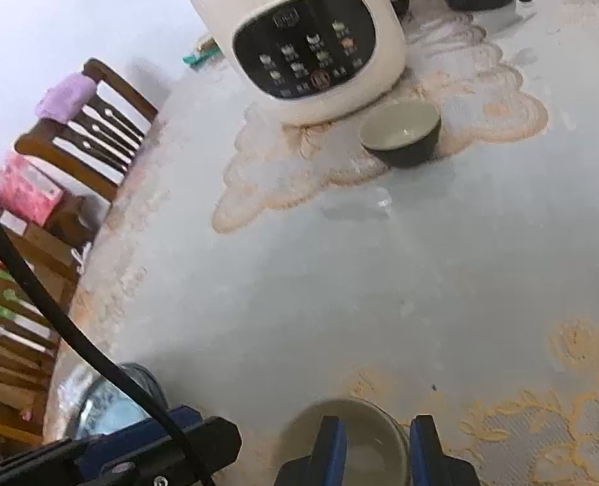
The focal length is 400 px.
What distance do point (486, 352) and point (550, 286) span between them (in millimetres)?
50

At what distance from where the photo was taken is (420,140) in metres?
0.244

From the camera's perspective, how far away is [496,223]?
21.3 cm

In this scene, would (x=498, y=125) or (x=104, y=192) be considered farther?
(x=104, y=192)

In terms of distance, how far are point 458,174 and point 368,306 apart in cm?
11.1

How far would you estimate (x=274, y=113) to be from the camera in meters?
0.374

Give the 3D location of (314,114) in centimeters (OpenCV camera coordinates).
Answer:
(1.0, -11.9, 35.4)

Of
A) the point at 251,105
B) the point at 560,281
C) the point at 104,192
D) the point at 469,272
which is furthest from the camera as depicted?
the point at 104,192

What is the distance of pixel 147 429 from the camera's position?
0.142 meters

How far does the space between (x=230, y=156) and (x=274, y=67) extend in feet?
0.452

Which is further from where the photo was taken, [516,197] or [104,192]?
[104,192]

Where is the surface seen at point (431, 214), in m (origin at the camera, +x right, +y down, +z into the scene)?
(0.082, -0.020, 0.241)

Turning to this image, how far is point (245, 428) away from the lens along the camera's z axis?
216mm

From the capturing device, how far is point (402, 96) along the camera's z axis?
1.123 ft

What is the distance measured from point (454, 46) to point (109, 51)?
1.284 metres

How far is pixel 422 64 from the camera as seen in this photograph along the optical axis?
36.8 centimetres

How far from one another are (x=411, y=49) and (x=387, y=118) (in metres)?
0.179

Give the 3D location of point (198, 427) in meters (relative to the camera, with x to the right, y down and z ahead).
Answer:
(-0.037, 0.061, 0.124)

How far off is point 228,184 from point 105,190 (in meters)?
0.687

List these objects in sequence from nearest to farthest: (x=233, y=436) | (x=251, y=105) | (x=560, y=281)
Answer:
(x=233, y=436) < (x=560, y=281) < (x=251, y=105)

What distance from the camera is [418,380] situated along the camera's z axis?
18.1 centimetres

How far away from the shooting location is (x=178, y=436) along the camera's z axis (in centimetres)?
10.6
